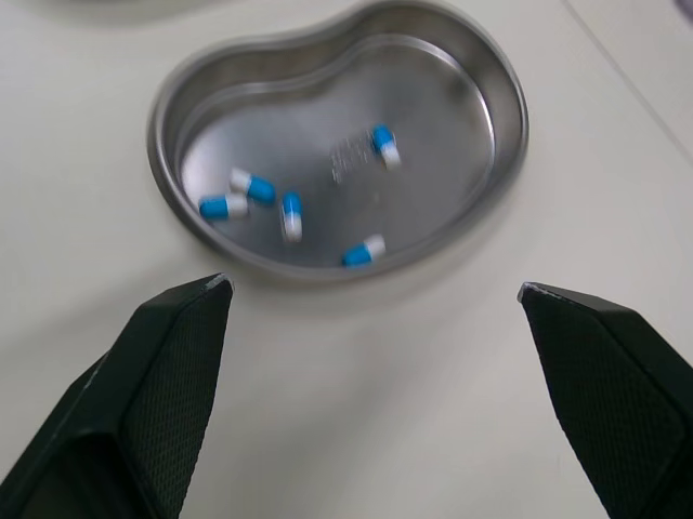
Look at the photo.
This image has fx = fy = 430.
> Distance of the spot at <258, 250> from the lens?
Estimated at 174 millimeters.
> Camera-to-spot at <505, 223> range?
The spot at <505, 223> sits about 215 millimeters away.
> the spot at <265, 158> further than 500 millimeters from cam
nope
